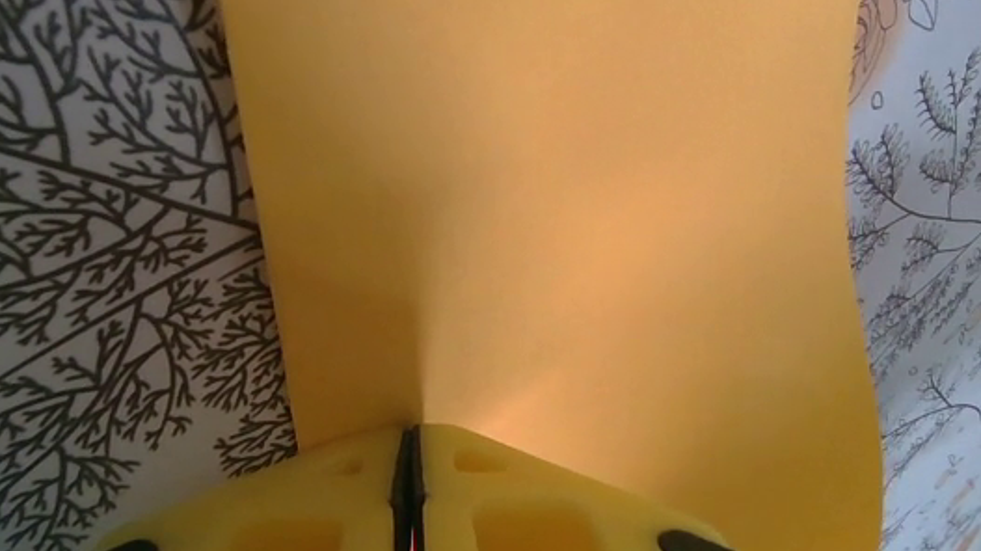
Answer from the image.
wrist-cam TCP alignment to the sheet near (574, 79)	right: 0.019 m, then up: 0.047 m
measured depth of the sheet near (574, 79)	0.082 m
